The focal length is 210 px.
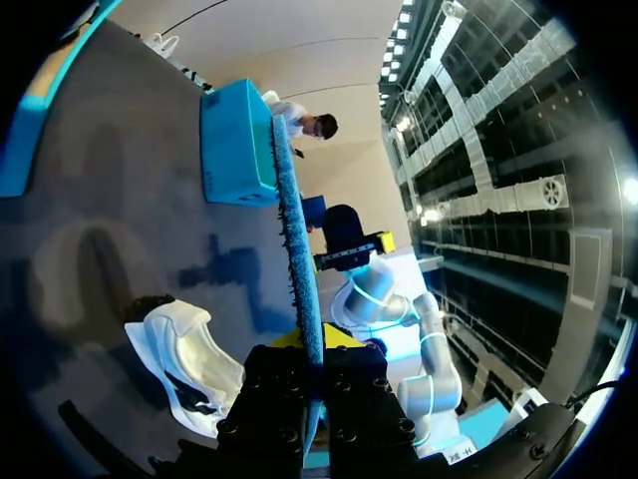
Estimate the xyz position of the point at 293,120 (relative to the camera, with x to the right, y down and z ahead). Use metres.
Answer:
(-0.194, -1.015, 1.508)

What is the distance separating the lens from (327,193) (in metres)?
2.560

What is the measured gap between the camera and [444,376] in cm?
40.2

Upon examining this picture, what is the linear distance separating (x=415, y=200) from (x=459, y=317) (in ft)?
13.734

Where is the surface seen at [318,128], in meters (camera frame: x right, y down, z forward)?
(0.010, -0.880, 1.431)

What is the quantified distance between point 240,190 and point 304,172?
7.734ft

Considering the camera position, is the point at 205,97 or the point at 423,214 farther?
the point at 423,214

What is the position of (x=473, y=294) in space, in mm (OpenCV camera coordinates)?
(4485, 1454, 4736)

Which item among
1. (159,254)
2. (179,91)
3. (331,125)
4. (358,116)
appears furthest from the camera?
(358,116)

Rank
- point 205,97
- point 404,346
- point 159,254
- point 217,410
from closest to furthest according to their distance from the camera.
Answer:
point 217,410, point 159,254, point 205,97, point 404,346

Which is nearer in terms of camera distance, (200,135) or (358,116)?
(200,135)

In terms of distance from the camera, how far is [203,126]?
40.7 cm

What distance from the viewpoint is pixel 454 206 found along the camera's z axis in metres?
5.132

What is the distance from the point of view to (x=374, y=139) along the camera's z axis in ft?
8.486

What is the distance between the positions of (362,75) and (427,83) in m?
4.307

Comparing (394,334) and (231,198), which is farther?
(394,334)

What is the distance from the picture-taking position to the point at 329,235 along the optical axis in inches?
14.23

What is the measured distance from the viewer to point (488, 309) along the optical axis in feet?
13.211

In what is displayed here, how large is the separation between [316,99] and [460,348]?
747.2cm

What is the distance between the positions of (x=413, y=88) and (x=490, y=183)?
12.098ft

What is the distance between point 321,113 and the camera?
2211 mm

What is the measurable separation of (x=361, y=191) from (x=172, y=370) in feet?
8.405

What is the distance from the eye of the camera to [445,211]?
557.7cm
